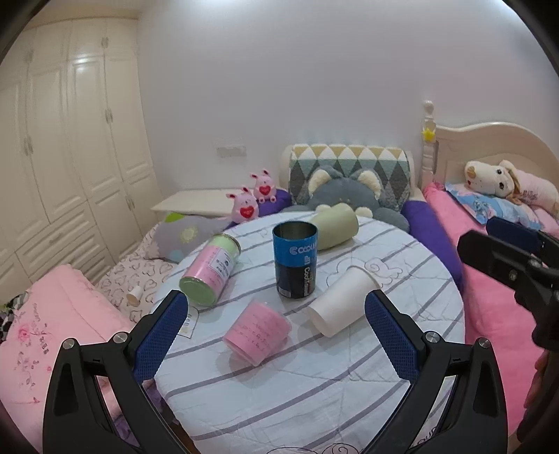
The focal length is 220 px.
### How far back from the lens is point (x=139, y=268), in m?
Around 1.154 meters.

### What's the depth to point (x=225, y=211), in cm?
128.4 centimeters from the camera.

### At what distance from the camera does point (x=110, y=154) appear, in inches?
53.8 inches from the camera.

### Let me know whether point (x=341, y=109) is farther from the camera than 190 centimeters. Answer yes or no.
no

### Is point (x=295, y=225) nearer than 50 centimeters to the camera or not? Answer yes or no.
yes

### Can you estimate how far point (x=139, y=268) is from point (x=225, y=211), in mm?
About 672 millimeters, straight-line.

